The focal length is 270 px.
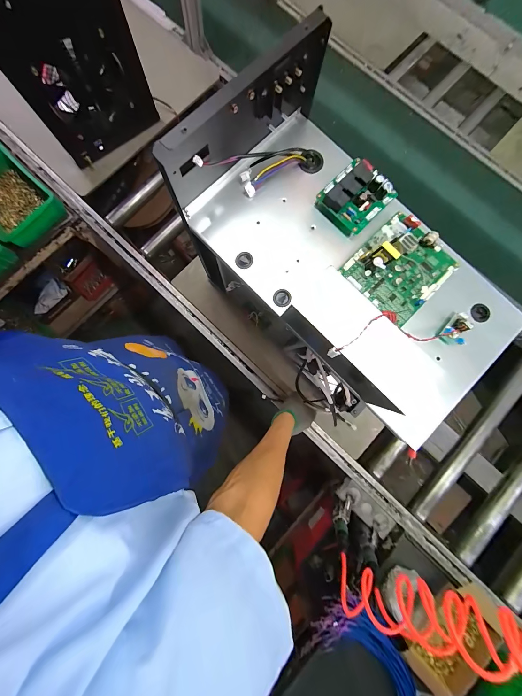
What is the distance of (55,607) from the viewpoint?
151mm

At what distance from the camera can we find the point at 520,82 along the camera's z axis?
1.494ft

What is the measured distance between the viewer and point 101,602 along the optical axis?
0.170 meters

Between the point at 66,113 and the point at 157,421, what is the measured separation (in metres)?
0.832

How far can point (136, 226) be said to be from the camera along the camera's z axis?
37.68 inches

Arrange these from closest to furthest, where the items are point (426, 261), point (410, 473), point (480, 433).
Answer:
point (426, 261), point (480, 433), point (410, 473)

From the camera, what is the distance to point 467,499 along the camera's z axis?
125.8 cm

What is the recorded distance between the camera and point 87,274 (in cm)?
104.1

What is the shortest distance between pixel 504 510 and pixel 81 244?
5.370ft

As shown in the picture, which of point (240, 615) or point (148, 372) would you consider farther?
point (148, 372)

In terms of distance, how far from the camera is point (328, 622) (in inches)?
27.82

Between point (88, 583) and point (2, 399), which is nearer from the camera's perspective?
point (88, 583)

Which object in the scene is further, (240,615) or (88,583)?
(240,615)

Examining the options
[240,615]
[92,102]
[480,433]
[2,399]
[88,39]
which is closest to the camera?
[2,399]

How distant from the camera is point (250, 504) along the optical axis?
14.96 inches

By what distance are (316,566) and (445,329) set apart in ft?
3.325

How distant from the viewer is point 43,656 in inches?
5.29

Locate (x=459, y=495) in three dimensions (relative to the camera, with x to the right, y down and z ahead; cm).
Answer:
(83.9, 61.5, 128.8)

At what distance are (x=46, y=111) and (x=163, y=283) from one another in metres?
0.474

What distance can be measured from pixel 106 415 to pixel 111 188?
98.2cm

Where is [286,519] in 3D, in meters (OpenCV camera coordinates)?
(0.095, 0.709, 1.226)

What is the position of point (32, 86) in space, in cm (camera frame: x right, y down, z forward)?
(-49.0, -56.1, 48.7)

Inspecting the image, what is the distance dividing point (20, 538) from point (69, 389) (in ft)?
0.399
